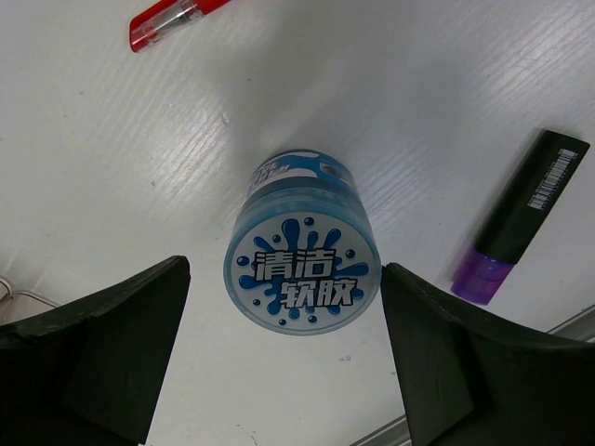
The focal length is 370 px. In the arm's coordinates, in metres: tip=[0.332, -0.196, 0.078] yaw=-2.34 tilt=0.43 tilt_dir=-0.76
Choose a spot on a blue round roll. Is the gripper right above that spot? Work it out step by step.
Blue round roll: pixel (302, 265)
Going straight down, the gripper lands at: (282, 267)
Offset right in the picture: about 0.009 m
Offset up in the picture: about 0.004 m
Picture right, in the arm's axes = (cos(yaw), sin(yaw)) = (cos(-2.34), sin(-2.34)) = (-0.696, -0.718)
Picture up, in the arm's axes = (-sin(yaw), cos(yaw)) = (0.718, -0.696)
Move = offset right * picture right + offset up * picture up = 0.009 * (-0.696, -0.718) + 0.004 * (0.718, -0.696) = (-0.003, -0.009) m
New position = tip + move = (0.332, -0.196) + (-0.003, -0.009) = (0.329, -0.205) m
Length of the move = sqrt((-0.003)^2 + (-0.009)^2) = 0.009 m
Lined up (within 0.02 m)? 0.009 < 0.02, so yes
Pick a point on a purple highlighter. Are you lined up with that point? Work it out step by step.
Purple highlighter: pixel (521, 228)
Going straight down, the gripper lands at: (282, 267)
Offset right in the picture: about 0.128 m
Offset up in the picture: about -0.007 m, ignoring height (the point only appears above the landing spot because of the viewpoint)
Picture right, in the arm's axes = (cos(yaw), sin(yaw)) = (cos(-2.34), sin(-2.34)) = (-0.696, -0.718)
Picture up, in the arm's axes = (-sin(yaw), cos(yaw)) = (0.718, -0.696)
Move = offset right * picture right + offset up * picture up = 0.128 * (-0.696, -0.718) + (-0.007) * (0.718, -0.696) = (-0.094, -0.087) m
New position = tip + move = (0.332, -0.196) + (-0.094, -0.087) = (0.238, -0.283) m
Length of the move = sqrt((-0.094)^2 + (-0.087)^2) = 0.128 m
Lined up (within 0.02 m)? 0.128 >= 0.02, so no
